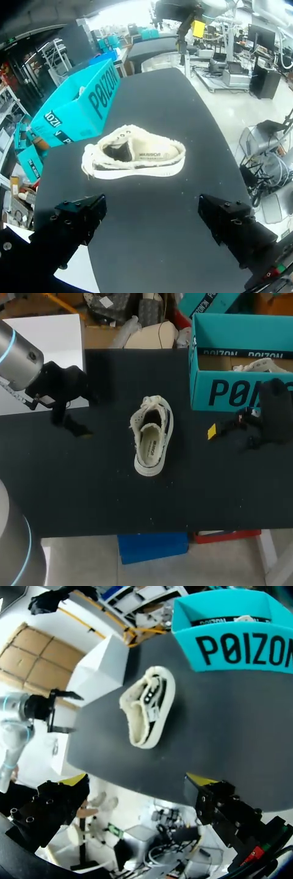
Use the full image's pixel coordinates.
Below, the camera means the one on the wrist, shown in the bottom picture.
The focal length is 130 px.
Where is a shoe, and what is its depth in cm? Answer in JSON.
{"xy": [146, 705], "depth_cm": 31.0}
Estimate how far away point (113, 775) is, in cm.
43.2
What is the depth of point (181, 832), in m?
0.692
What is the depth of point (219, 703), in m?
0.270
